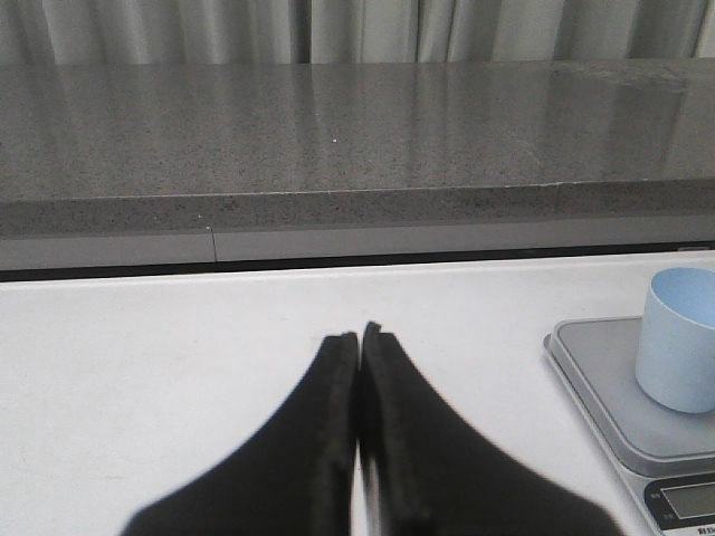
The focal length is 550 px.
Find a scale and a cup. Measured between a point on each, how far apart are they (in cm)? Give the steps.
Scale: pixel (659, 447), depth ≈ 36.4 cm
Cup: pixel (676, 348), depth ≈ 36.3 cm
Offset across the image ≈ 6.6 cm
Depth offset = 36.4 - 36.3 = 0.1 cm
Straight-line distance = √(offset across the image² + depth offset²) = √(6.6² + 0.1²) = 6.6 cm
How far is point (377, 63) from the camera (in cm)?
111.5
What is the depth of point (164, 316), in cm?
53.9
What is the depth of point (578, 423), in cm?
42.4
